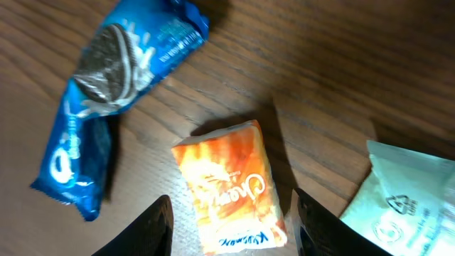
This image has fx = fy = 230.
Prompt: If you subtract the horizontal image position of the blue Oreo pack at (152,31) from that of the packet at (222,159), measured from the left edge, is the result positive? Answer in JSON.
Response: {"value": "yes"}

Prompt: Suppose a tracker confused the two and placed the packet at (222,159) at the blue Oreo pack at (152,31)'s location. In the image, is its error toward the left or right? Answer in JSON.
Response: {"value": "left"}

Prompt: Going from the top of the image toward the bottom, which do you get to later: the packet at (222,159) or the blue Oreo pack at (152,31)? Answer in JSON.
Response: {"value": "the packet"}

